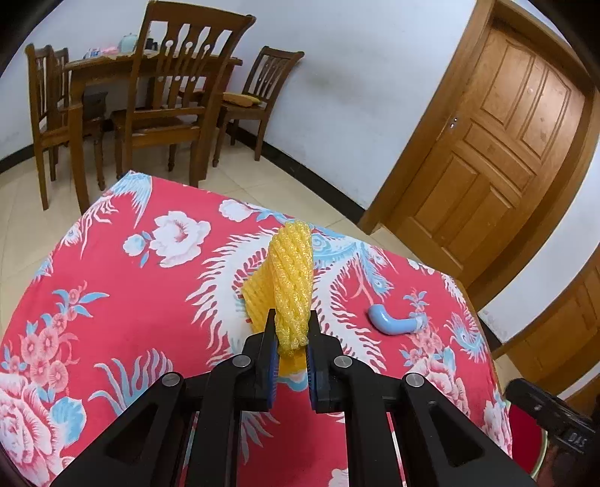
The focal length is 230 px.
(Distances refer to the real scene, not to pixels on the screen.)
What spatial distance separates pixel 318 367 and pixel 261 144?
1.763 metres

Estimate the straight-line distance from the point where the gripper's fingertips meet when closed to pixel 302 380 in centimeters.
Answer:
5.8

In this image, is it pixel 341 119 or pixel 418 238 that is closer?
pixel 341 119

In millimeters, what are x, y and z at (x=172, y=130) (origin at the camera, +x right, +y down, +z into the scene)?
(-487, -499, 729)

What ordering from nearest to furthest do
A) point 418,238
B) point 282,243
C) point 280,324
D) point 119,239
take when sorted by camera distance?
point 280,324, point 282,243, point 119,239, point 418,238

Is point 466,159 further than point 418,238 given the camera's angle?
No

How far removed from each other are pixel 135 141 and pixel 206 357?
2.945 feet

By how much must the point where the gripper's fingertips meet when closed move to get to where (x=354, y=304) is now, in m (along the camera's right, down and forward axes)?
(0.059, 0.012, 0.090)

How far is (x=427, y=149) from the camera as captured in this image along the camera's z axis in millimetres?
1133

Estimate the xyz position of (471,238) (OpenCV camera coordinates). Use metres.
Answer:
(1.142, -0.113, 1.177)

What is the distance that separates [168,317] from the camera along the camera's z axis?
0.476 feet

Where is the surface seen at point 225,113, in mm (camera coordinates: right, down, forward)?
(-420, -855, 1154)

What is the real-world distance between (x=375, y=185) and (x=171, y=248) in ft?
4.386

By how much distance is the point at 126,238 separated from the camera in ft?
0.566

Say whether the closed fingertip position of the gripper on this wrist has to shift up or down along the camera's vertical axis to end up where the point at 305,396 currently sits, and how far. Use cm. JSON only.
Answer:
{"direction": "down", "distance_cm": 6.4}

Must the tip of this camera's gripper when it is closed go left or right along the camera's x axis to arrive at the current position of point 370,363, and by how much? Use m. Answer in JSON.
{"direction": "right", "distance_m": 0.065}

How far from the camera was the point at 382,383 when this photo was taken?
68mm

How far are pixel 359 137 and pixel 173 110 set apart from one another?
1043 millimetres

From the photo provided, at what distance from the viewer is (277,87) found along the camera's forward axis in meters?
1.277

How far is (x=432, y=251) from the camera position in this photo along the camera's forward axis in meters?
1.396

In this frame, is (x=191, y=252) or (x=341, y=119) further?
(x=341, y=119)

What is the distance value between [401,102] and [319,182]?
30.88 inches

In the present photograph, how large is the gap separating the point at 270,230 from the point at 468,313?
1.072 ft

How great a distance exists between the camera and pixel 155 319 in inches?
5.48

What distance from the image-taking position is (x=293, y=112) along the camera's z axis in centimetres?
143.0

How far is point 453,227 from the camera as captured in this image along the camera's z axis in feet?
4.113

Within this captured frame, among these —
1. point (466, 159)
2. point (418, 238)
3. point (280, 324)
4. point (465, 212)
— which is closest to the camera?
point (280, 324)
